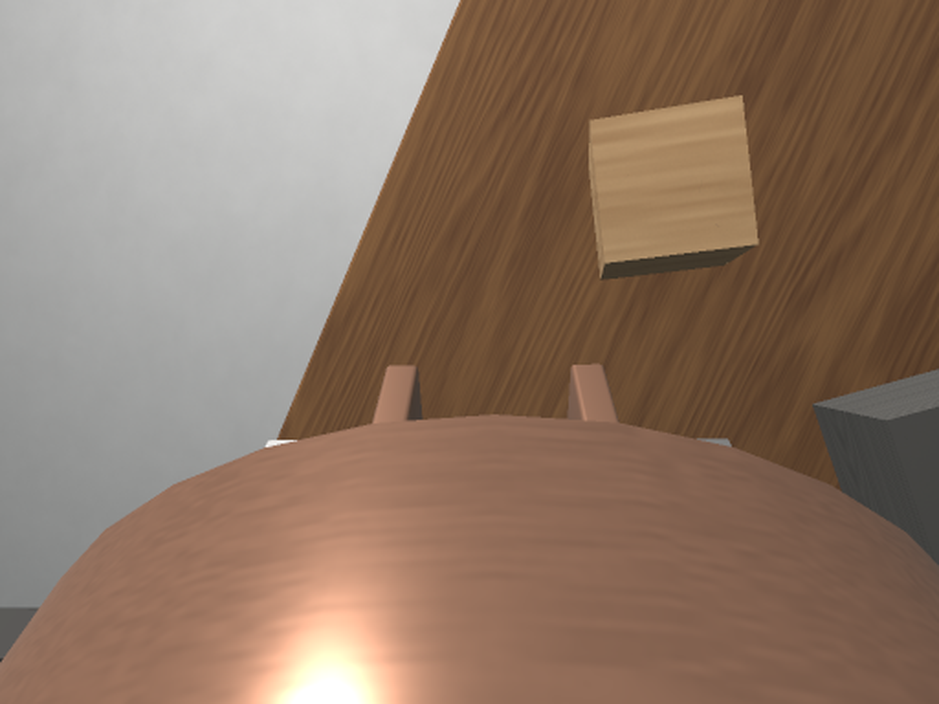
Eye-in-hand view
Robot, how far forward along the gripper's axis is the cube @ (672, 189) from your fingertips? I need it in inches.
4.3 inches
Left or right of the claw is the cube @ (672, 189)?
right
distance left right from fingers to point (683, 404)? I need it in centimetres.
right 7.5 centimetres
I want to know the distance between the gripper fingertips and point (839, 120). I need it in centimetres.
20.4 centimetres
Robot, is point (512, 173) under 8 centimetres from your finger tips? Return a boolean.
false
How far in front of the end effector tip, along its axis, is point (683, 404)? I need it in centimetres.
10.9 centimetres
